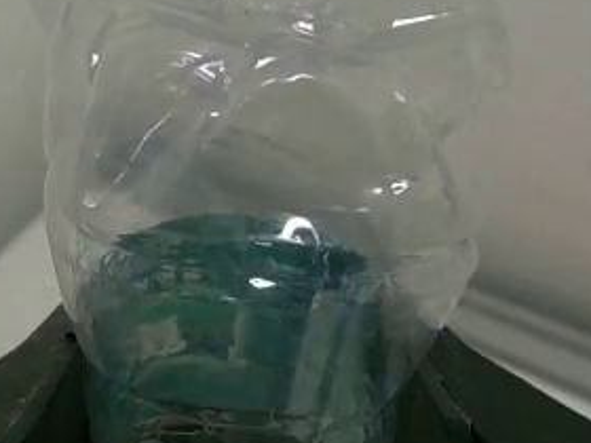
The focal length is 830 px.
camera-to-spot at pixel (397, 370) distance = 112 millimetres
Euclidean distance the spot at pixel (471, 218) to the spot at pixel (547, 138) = 110 millimetres
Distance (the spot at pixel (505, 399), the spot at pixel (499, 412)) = 5 millimetres
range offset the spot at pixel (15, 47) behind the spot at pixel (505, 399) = 766 millimetres
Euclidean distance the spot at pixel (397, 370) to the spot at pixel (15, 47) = 834 millimetres
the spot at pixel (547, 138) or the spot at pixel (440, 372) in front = the spot at pixel (440, 372)
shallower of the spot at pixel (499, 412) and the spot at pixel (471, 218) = the spot at pixel (499, 412)
